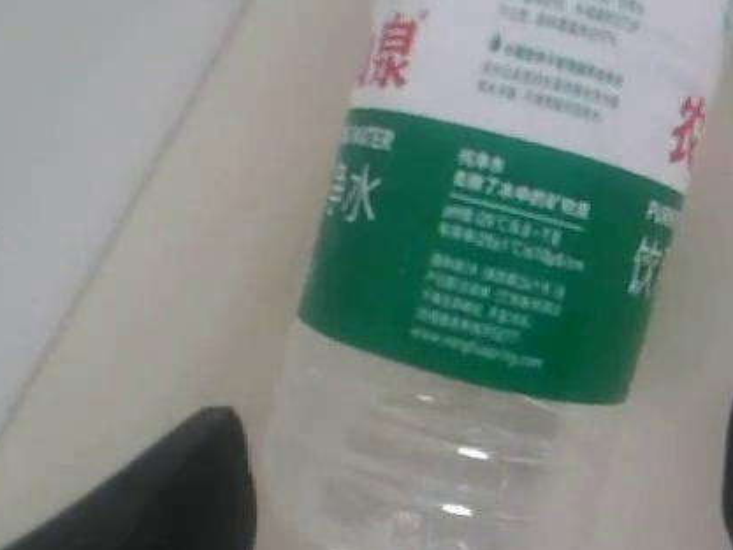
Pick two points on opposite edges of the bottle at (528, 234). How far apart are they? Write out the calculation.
Real size ≈ 5.5 cm
Edge pixels: (332, 179), (660, 271)
Size in pixels = √((660 − 332)² + (271 − 179)²) = 341 px
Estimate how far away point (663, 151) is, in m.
0.130
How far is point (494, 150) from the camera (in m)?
0.124
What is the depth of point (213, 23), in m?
0.248
